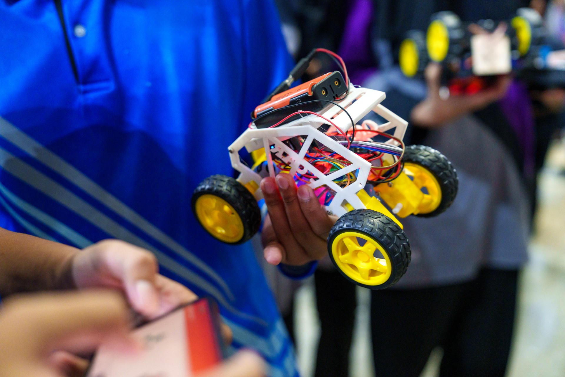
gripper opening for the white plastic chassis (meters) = 0.09
